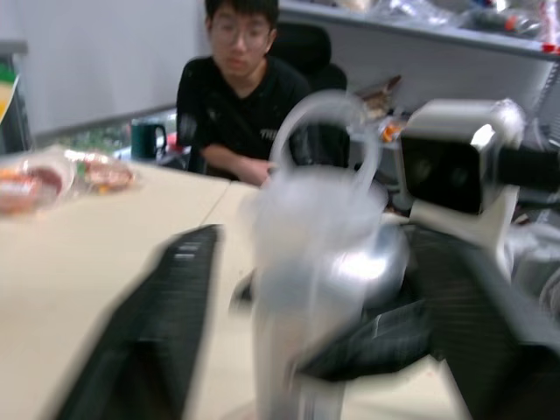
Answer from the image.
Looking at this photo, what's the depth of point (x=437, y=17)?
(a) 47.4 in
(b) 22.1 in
a
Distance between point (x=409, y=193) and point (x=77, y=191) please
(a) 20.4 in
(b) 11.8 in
a
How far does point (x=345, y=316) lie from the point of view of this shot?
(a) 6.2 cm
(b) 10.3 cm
b
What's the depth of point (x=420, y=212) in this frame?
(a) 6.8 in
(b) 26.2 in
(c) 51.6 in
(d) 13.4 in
a
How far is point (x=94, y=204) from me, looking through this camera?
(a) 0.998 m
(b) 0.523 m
b
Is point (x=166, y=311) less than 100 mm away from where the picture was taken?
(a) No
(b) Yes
b
